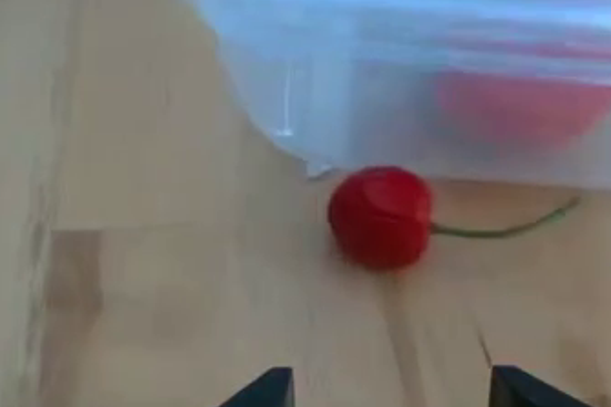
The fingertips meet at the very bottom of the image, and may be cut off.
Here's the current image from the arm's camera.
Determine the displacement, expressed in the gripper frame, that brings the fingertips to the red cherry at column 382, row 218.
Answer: 0.1 cm left; 2.2 cm up; 4.5 cm forward
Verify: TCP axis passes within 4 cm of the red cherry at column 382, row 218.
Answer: Yes
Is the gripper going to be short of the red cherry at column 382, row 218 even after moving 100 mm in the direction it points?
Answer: No
